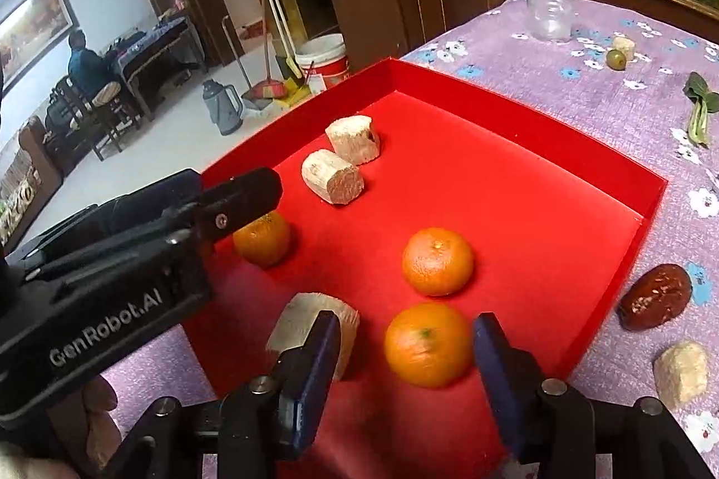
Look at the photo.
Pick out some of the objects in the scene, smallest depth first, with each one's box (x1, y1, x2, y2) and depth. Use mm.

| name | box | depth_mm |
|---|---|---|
| red date | [617, 264, 692, 332] | 126 |
| beige root chunk | [266, 293, 360, 381] | 134 |
| beige root chunk | [301, 150, 365, 205] | 195 |
| beige root chunk | [326, 115, 380, 166] | 219 |
| green round fruit | [605, 49, 627, 71] | 285 |
| beige root chunk | [612, 36, 635, 61] | 298 |
| white bucket | [296, 33, 349, 95] | 1629 |
| gray thermos jug | [203, 80, 244, 135] | 1749 |

